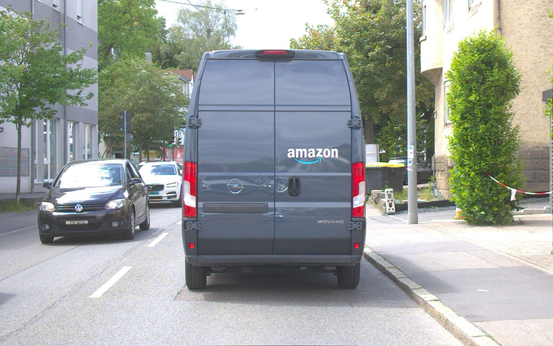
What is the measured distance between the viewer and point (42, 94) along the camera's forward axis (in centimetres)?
2989

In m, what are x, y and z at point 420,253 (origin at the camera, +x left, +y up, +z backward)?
(-2.22, -1.26, -14.95)

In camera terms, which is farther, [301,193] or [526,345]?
[301,193]

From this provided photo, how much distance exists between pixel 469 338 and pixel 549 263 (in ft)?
16.5

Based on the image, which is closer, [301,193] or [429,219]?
[301,193]

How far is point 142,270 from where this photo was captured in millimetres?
13736

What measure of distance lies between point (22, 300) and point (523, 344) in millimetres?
5778

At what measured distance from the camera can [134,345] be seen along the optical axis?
8.20m

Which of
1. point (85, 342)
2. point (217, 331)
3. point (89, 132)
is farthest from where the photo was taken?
point (89, 132)

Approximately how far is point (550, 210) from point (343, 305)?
1220 cm

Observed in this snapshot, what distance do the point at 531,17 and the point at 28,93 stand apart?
14.8m

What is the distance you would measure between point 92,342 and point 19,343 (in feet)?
1.97

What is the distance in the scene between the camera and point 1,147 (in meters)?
33.6

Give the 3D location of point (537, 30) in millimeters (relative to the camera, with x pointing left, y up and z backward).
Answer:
(-7068, 3706, -26502)

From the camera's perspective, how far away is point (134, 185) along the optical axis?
19162mm

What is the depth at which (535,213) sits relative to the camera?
21.7m

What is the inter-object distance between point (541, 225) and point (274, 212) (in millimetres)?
10054

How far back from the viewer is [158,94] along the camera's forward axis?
6442 cm

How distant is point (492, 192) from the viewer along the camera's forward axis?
1920cm

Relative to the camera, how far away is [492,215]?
18.9m

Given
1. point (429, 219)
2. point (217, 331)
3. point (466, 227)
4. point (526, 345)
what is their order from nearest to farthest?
1. point (526, 345)
2. point (217, 331)
3. point (466, 227)
4. point (429, 219)

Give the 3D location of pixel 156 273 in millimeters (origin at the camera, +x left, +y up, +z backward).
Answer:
(1608, -1400, -13394)

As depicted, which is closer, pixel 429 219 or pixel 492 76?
pixel 492 76
